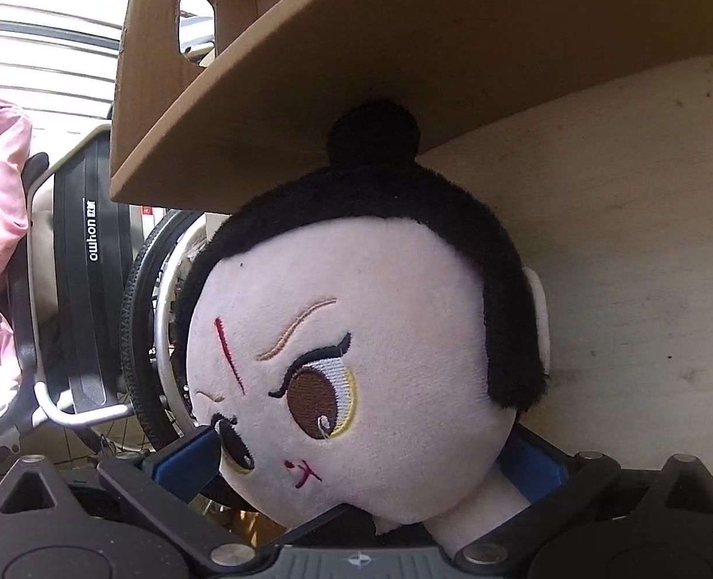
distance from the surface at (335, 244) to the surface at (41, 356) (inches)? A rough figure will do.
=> 18 inches.
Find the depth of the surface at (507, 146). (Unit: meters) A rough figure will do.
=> 0.17 meters.
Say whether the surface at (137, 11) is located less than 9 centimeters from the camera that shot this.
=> Nope.
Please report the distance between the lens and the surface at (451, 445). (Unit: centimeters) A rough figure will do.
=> 10 centimeters.
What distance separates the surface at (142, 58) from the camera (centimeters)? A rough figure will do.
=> 18 centimeters.
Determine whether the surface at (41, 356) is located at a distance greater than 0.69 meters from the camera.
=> Nope.
